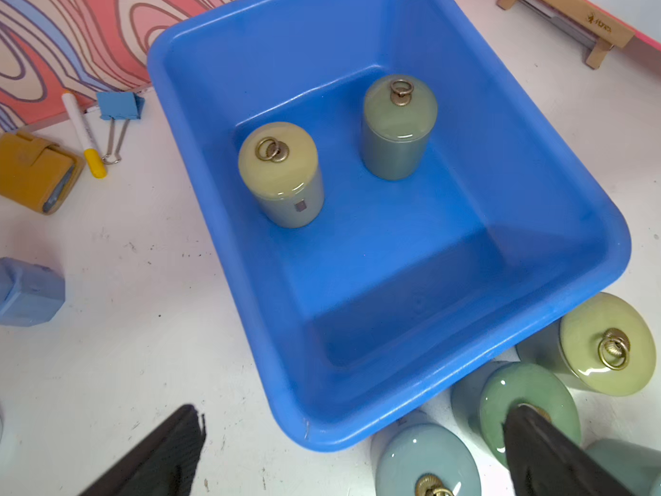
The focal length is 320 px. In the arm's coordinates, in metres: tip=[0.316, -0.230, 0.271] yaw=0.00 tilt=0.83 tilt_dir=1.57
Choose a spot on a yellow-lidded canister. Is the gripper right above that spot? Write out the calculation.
Yellow-lidded canister: at (278, 154)
Where the gripper would land: (349, 386)
Error right in the image ≈ -0.069 m
Error up in the image ≈ 0.195 m
Image right, in the arm's axes = (cos(yaw), sin(yaw)) = (cos(0.00), sin(0.00)) = (1.000, 0.000)
Image up, in the arm's axes = (-sin(yaw), cos(yaw)) = (0.000, 1.000)
Move = error right · image right + error up · image up = -0.069 · (1.000, 0.000) + 0.195 · (0.000, 1.000) = (-0.069, 0.195) m
New position = tip + move = (0.316, -0.230) + (-0.069, 0.195) = (0.247, -0.035) m
Length of the move = √((-0.069)² + 0.195²) = 0.207 m
Lined up (within 0.02 m)? 0.207 ≥ 0.02, so no
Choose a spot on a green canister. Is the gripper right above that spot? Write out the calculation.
Green canister: at (399, 104)
Where the gripper would land: (349, 386)
Error right in the image ≈ 0.050 m
Error up in the image ≈ 0.254 m
Image right, in the arm's axes = (cos(yaw), sin(yaw)) = (cos(0.00), sin(0.00)) = (1.000, 0.000)
Image up, in the arm's axes = (-sin(yaw), cos(yaw)) = (0.000, 1.000)
Move = error right · image right + error up · image up = 0.050 · (1.000, 0.000) + 0.254 · (0.000, 1.000) = (0.050, 0.254) m
New position = tip + move = (0.316, -0.230) + (0.050, 0.254) = (0.366, 0.024) m
Length of the move = √(0.050² + 0.254²) = 0.259 m
Lined up (within 0.02 m)? 0.259 ≥ 0.02, so no
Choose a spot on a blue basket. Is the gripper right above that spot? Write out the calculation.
Blue basket: at (437, 264)
Where the gripper would land: (349, 386)
Error right in the image ≈ 0.103 m
Error up in the image ≈ 0.125 m
Image right, in the arm's axes = (cos(yaw), sin(yaw)) = (cos(0.00), sin(0.00)) = (1.000, 0.000)
Image up, in the arm's axes = (-sin(yaw), cos(yaw)) = (0.000, 1.000)
Move = error right · image right + error up · image up = 0.103 · (1.000, 0.000) + 0.125 · (0.000, 1.000) = (0.103, 0.125) m
New position = tip + move = (0.316, -0.230) + (0.103, 0.125) = (0.419, -0.105) m
Length of the move = √(0.103² + 0.125²) = 0.162 m
Lined up (within 0.02 m)? 0.162 ≥ 0.02, so no
